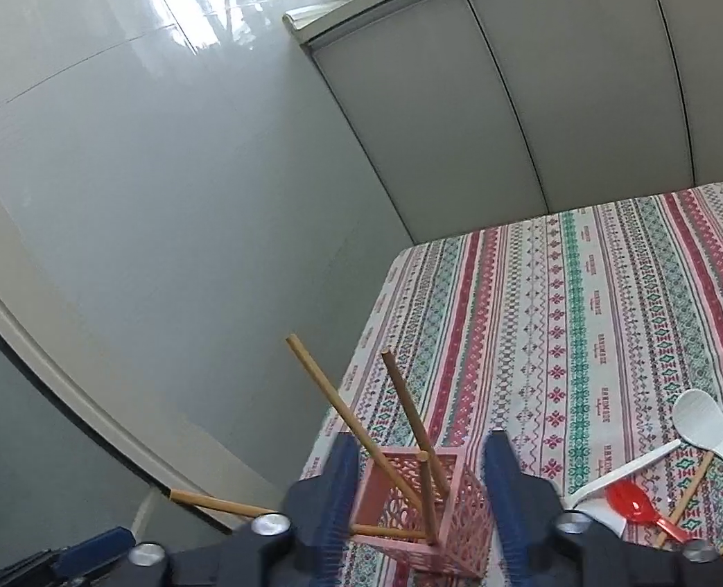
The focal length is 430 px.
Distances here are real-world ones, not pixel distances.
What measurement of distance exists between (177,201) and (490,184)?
0.764 meters

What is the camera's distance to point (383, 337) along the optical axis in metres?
0.592

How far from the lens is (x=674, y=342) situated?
34.5 cm

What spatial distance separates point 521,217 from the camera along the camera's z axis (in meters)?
1.077

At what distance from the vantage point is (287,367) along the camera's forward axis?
0.756m

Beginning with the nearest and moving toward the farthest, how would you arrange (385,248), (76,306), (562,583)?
(562,583) < (76,306) < (385,248)

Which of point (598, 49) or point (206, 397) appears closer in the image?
point (206, 397)

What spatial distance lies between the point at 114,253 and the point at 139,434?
0.870 feet

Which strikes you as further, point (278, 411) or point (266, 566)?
point (278, 411)

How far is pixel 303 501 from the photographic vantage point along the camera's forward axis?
0.089 m

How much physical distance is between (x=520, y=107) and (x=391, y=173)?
393mm

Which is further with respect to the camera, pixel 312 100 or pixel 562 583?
pixel 312 100

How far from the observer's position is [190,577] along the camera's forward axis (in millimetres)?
62

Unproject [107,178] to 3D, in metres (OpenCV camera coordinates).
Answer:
(-0.364, -0.168, 0.514)

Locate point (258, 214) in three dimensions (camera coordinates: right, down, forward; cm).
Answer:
(-18.9, -14.5, 76.1)

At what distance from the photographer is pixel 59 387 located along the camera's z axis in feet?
1.027

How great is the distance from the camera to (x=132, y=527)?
0.347 metres

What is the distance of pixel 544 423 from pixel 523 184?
0.799 m

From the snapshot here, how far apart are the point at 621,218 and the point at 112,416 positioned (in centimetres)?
67.7

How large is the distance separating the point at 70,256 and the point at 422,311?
19.25 inches

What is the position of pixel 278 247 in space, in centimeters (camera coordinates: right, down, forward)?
(-15.7, -8.8, 79.2)

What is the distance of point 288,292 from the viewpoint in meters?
0.797

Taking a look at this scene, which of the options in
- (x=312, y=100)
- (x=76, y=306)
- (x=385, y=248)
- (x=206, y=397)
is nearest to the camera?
(x=76, y=306)
